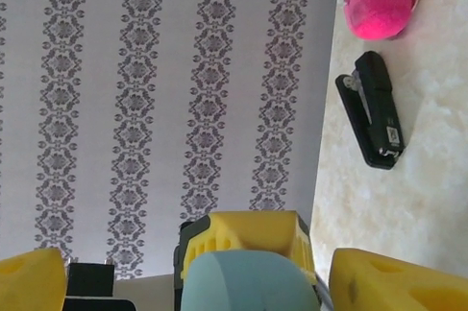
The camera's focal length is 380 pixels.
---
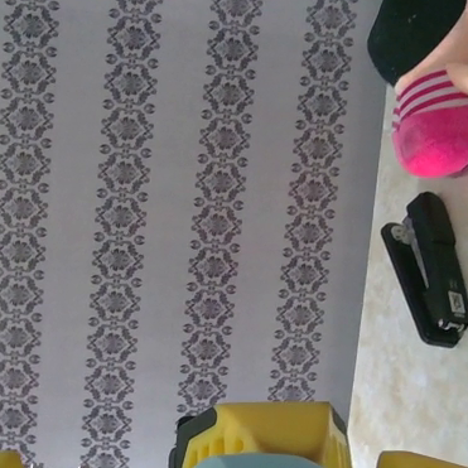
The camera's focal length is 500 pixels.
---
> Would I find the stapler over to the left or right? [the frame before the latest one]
right
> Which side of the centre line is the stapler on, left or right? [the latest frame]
right
